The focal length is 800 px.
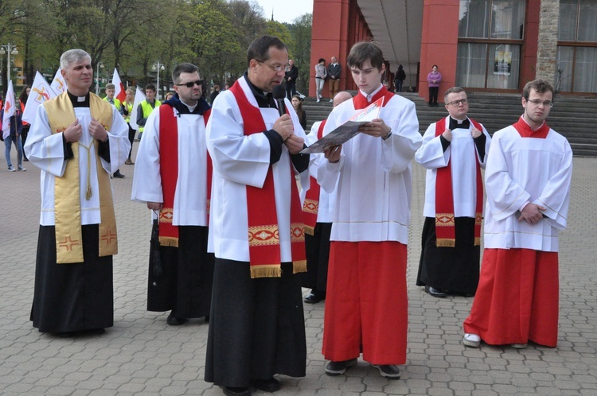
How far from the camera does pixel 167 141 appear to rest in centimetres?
648

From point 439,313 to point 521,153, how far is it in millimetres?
1834

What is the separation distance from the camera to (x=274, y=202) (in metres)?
4.75

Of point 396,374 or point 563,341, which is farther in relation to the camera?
point 563,341

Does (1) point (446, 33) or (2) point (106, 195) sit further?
(1) point (446, 33)

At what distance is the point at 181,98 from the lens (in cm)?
656

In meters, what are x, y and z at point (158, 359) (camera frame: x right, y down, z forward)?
(-0.98, 1.13, 5.59)

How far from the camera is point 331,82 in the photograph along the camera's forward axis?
30250 millimetres

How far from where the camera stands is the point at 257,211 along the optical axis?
471cm

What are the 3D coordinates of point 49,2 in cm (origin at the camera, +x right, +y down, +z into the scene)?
(-1504, -1181, 4825)

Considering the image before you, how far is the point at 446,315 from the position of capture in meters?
7.05

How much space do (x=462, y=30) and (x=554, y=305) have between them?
2779 centimetres

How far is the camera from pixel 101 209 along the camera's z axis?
6219 millimetres

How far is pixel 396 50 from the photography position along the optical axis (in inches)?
2153

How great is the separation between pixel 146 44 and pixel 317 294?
49.7 metres

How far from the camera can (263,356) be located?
4.81 m

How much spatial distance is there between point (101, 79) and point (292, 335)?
76.3 metres

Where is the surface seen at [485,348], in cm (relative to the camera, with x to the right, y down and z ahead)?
(141, 113, 600)

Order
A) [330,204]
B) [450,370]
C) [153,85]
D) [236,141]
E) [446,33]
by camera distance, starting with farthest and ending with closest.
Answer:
[446,33] → [153,85] → [330,204] → [450,370] → [236,141]

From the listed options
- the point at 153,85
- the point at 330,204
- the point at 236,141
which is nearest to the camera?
the point at 236,141

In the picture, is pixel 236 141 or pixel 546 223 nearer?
pixel 236 141

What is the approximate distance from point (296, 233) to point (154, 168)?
6.50 ft

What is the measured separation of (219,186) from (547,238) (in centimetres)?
259
